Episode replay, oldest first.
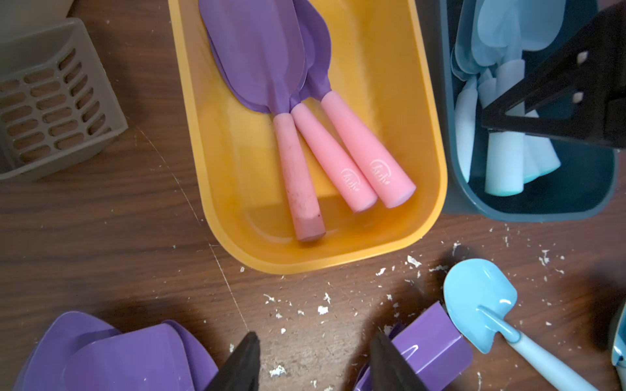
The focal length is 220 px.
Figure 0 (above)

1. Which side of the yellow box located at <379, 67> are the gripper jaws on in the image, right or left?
left
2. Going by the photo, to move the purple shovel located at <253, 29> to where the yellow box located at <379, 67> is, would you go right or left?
right
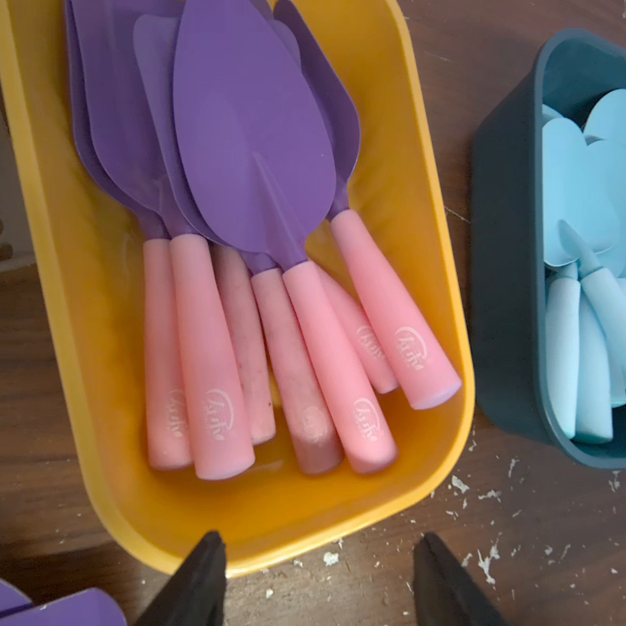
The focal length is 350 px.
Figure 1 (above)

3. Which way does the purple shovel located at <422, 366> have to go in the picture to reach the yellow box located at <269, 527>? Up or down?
down
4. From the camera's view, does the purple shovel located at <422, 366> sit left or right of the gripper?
right
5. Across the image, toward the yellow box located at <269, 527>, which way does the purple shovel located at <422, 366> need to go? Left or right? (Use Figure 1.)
left
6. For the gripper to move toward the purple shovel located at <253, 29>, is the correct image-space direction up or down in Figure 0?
up
